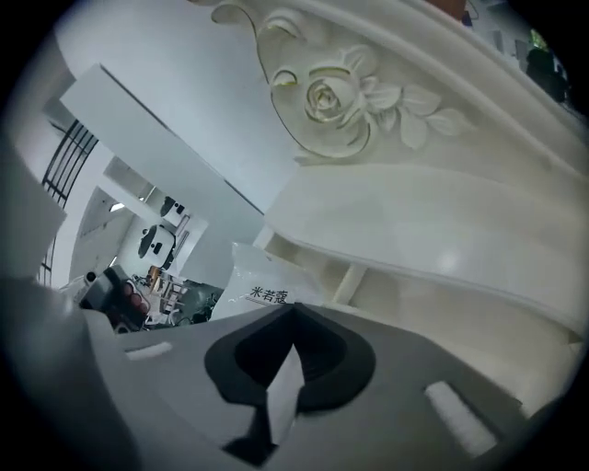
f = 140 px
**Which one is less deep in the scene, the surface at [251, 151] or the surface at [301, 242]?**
surface at [301, 242]

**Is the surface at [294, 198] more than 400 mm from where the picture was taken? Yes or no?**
No.

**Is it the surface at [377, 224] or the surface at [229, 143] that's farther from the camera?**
surface at [229, 143]

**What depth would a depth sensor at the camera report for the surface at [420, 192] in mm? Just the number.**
107

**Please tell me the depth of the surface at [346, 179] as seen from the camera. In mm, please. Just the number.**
168

